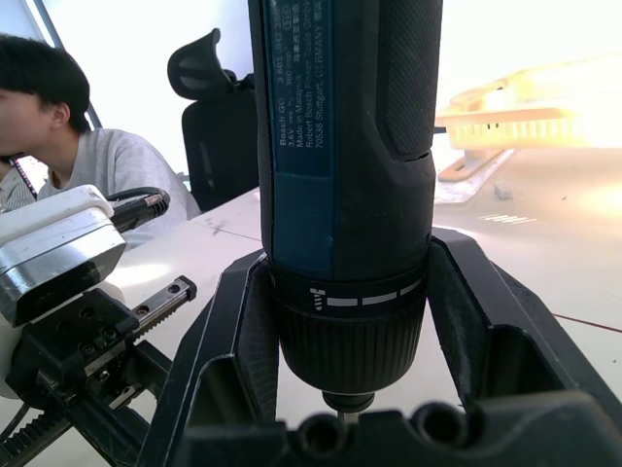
Point (267, 293) is how far from the camera? Use millimetres.
About 86 mm.
Check if the person near (58, 127) is closer to camera than point (500, 96).
No.
From this vantage point, how far off is point (476, 181)? Use millimetres.
About 466 mm.
Does point (446, 293) lie farther from the camera than point (82, 320)?
No.
